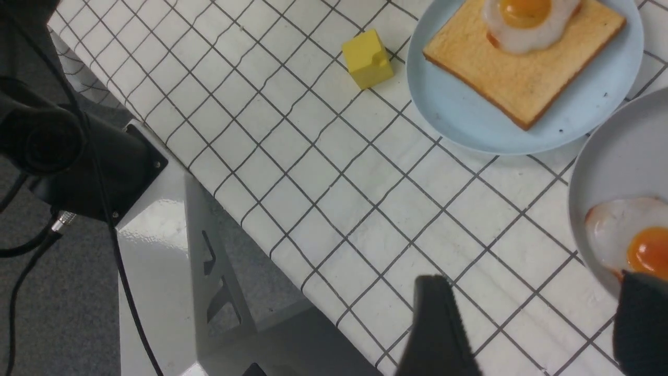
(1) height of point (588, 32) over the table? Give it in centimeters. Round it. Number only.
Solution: 2
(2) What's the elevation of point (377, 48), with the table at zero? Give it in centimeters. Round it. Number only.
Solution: 3
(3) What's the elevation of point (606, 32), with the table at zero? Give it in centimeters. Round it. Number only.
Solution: 2
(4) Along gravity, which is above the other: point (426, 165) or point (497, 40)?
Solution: point (497, 40)
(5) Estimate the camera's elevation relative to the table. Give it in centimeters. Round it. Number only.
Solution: 40
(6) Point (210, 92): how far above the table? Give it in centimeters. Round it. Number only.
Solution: 0
